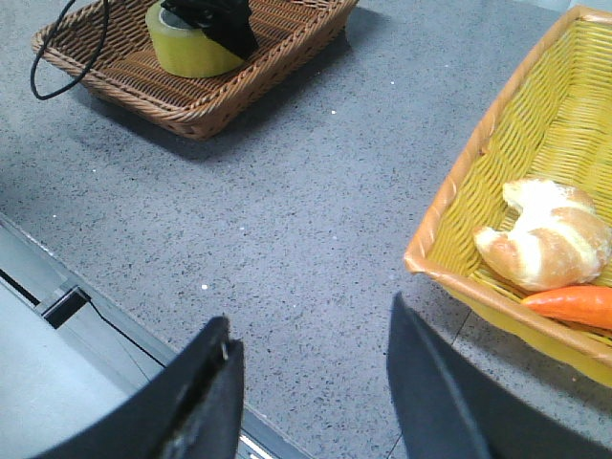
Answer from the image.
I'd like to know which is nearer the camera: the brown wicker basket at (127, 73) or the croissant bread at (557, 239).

croissant bread

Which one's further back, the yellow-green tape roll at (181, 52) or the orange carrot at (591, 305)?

yellow-green tape roll

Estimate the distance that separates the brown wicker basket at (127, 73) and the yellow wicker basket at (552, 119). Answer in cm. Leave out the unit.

45.7

